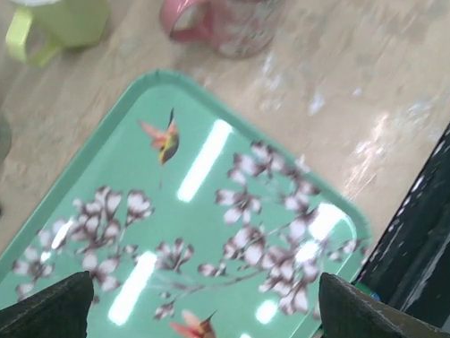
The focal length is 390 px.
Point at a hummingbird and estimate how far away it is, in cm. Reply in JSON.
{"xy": [197, 331], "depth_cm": 41.0}
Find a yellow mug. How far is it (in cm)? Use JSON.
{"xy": [71, 20], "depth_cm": 33.0}
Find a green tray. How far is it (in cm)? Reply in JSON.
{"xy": [205, 230], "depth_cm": 40.9}
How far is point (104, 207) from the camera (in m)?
0.402
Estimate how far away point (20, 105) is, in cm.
39.9
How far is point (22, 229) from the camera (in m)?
0.388
